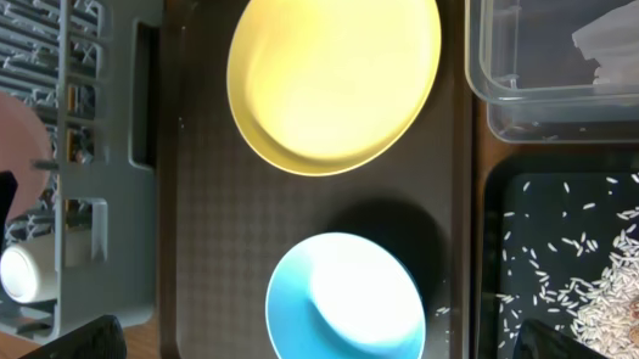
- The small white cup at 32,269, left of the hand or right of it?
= left
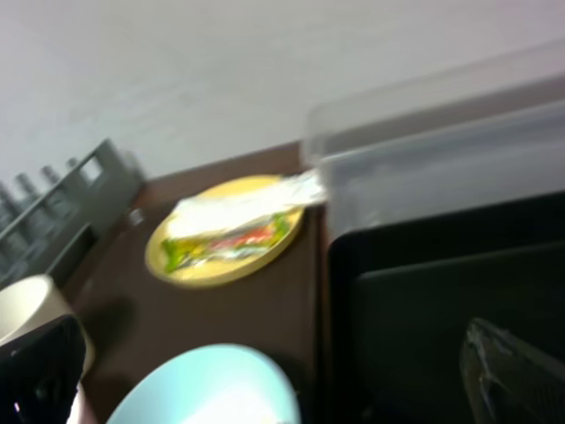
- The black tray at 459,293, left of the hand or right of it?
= right
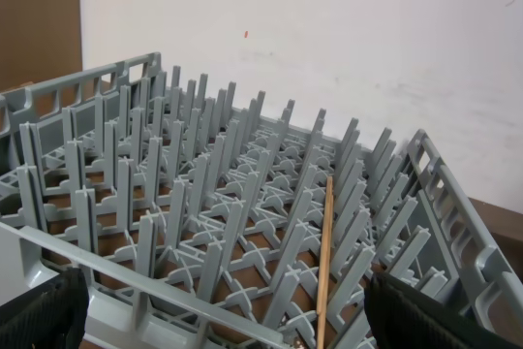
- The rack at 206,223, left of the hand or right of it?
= left
